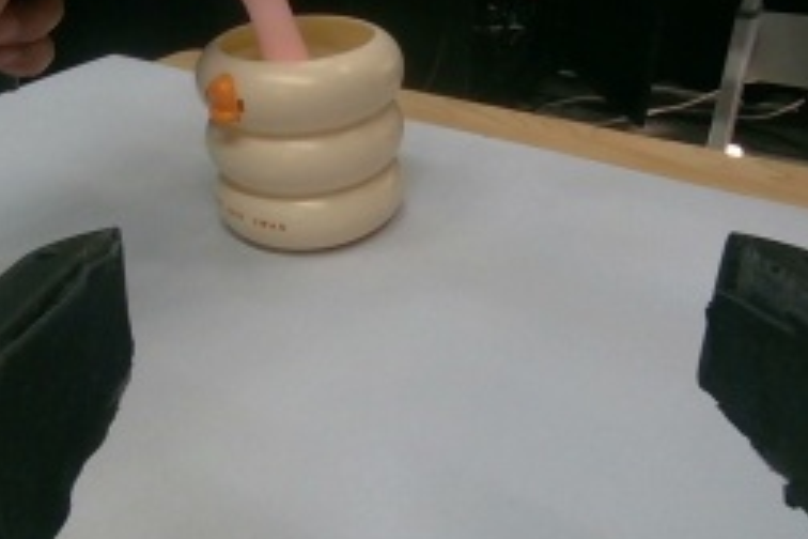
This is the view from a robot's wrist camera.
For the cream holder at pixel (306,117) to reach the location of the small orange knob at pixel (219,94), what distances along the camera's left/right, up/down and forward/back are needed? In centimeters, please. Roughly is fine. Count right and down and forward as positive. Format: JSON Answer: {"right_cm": -4, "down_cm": -1, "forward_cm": 0}
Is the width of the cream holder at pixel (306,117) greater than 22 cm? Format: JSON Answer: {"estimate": false}
